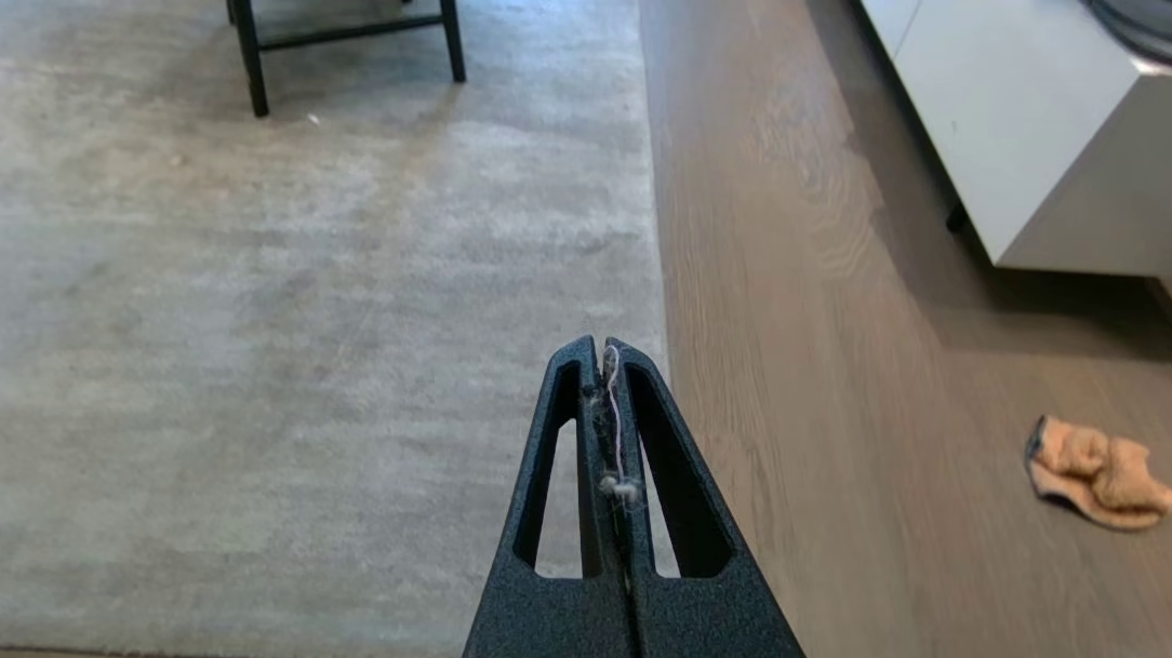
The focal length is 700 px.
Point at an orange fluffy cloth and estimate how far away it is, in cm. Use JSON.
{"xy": [1088, 466], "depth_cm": 90.7}
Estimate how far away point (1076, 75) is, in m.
0.878
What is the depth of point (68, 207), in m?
1.143
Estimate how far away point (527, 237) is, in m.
1.160
